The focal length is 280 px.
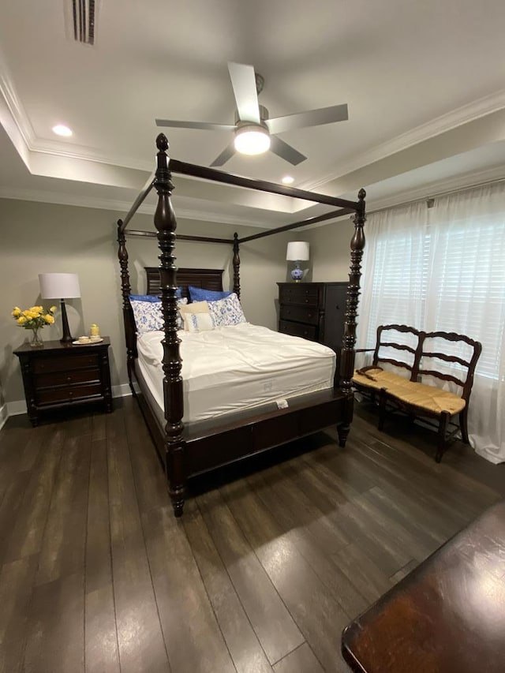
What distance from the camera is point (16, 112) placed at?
1.91 metres

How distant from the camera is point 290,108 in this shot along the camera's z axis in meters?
1.97

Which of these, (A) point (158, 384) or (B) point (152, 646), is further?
(A) point (158, 384)

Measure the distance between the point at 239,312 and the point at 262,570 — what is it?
288cm

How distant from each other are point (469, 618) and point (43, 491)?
242 centimetres

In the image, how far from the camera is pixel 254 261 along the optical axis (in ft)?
14.5

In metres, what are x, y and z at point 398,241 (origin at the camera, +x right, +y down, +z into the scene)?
(1.62, -1.05, 3.08)

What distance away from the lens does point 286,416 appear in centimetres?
211

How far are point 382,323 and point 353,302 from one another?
1281mm

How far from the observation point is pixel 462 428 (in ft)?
8.24

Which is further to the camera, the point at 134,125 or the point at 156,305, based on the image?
the point at 156,305

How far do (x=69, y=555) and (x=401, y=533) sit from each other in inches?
75.3

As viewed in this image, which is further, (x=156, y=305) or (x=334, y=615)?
(x=156, y=305)

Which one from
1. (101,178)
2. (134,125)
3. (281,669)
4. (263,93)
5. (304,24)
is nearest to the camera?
(281,669)

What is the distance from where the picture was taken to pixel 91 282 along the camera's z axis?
130 inches

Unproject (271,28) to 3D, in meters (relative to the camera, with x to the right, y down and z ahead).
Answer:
(0.09, -1.48, 1.33)

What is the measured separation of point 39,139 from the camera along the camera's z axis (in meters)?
2.34

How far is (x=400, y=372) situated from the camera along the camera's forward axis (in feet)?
10.3

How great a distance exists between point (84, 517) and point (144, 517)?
0.38 metres

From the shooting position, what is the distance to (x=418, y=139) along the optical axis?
221 centimetres

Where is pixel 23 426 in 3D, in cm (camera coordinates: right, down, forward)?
(-232, 91, 281)

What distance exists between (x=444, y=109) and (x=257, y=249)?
110 inches

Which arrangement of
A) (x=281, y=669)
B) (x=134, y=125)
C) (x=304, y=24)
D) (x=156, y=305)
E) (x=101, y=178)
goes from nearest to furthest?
1. (x=281, y=669)
2. (x=304, y=24)
3. (x=134, y=125)
4. (x=101, y=178)
5. (x=156, y=305)
